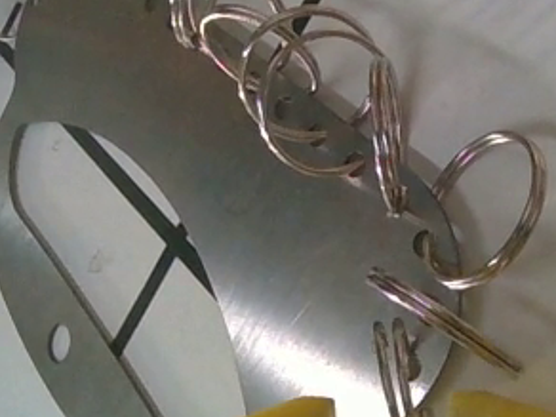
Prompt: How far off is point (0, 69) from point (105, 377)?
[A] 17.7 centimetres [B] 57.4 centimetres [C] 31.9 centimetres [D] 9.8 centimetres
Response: [D]

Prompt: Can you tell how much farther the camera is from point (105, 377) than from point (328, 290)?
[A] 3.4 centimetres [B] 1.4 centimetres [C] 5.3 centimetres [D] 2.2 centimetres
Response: [A]

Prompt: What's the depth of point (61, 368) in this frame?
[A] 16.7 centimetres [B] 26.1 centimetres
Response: [A]

